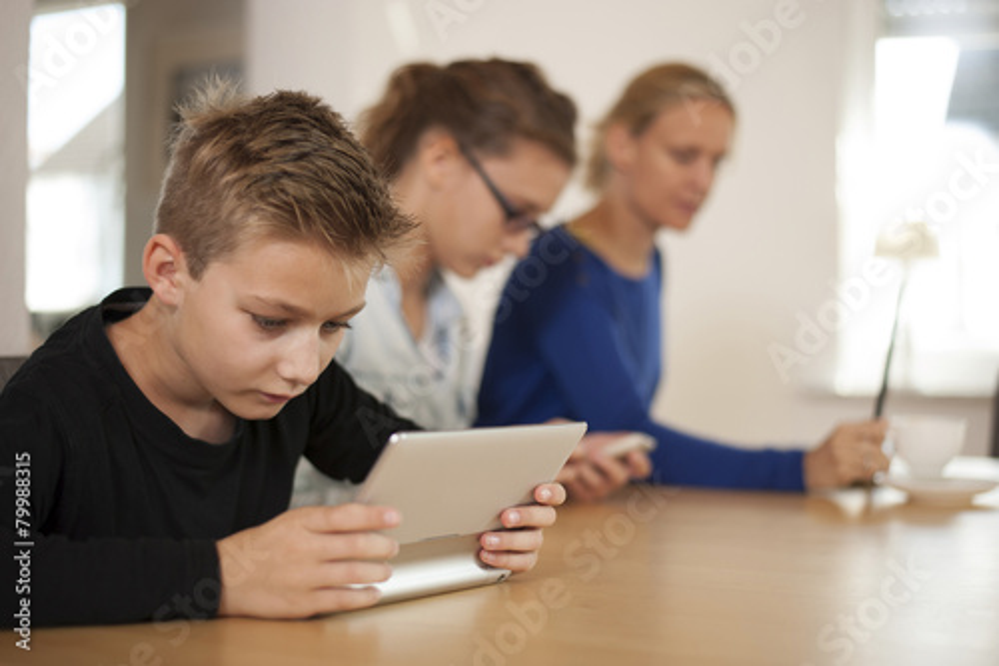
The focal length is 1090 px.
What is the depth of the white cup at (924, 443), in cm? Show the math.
Endpoints: (890, 429), (967, 429)
Actual size ≈ 12.1 cm
Size in pixels = 967 - 890 = 77 px
Distance = focal length · actual size / size in pixels = 1090 · 12.1 / 77 = 171.3 cm
